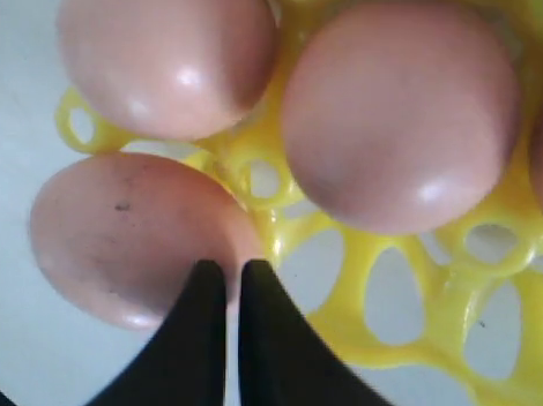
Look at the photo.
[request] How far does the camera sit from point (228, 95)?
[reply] Roughly 10.7 centimeters
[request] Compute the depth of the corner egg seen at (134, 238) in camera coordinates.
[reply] Roughly 11.8 centimeters
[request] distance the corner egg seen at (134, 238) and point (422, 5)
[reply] Roughly 7.3 centimeters
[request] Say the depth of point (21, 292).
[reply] Roughly 23.6 centimeters
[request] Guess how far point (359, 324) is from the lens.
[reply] Roughly 16.7 centimeters
